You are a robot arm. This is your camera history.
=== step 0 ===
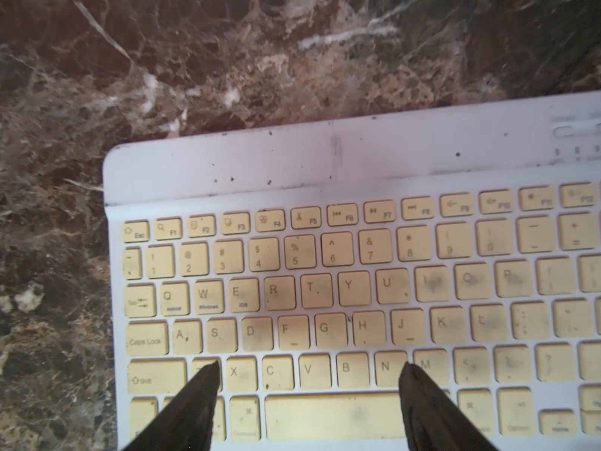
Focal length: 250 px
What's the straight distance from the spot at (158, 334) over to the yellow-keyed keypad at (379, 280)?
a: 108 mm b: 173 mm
a
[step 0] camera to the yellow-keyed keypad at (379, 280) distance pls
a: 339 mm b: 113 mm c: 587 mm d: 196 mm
b
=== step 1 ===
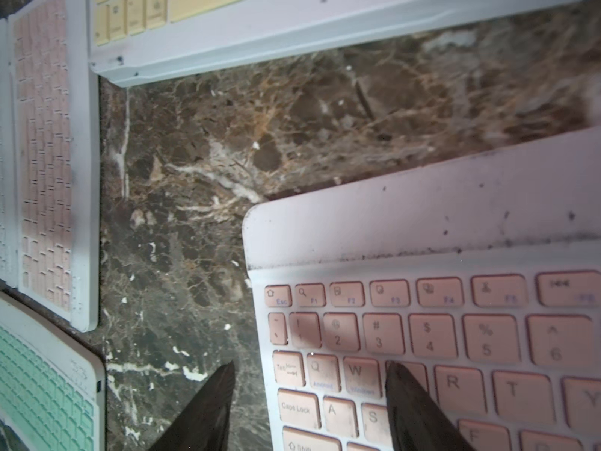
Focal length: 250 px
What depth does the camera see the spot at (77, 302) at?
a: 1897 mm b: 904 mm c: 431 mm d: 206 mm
d
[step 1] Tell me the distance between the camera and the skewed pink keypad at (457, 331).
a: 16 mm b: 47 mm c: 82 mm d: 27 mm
c
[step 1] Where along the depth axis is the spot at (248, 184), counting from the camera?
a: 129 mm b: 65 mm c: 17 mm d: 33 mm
a
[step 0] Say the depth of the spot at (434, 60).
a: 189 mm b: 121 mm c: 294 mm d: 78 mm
b
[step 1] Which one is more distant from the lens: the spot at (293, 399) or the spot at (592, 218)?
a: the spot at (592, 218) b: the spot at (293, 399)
b
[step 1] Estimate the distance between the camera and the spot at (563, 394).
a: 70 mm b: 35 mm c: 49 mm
a
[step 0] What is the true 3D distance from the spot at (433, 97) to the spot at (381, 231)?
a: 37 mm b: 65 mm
b
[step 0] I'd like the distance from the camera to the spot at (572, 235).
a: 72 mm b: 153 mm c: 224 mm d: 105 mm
d
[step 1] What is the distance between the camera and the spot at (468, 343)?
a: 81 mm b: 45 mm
a
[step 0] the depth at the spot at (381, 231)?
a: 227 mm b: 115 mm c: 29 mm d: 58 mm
b
